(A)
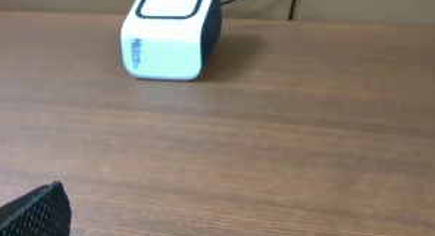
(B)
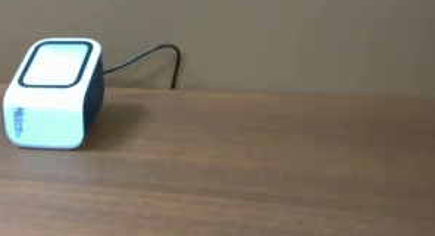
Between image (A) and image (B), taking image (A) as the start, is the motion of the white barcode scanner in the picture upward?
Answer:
No.
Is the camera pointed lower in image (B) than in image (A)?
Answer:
No.
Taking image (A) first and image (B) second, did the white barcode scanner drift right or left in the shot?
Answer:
Left.
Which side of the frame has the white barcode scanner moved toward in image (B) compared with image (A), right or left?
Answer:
Left.
